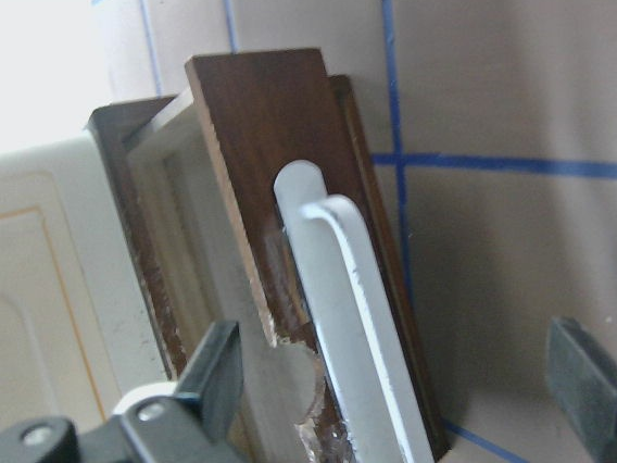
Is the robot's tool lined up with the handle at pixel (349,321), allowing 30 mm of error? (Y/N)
N
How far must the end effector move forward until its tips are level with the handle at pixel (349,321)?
0.091 m
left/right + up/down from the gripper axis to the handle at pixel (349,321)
0.017 m left; 0.042 m down
